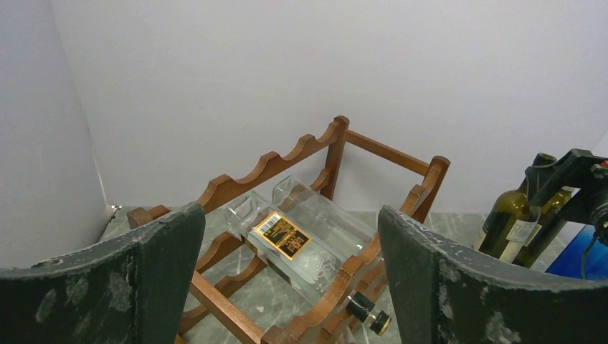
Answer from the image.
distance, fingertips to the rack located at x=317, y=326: 176 millimetres
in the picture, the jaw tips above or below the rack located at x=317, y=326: above
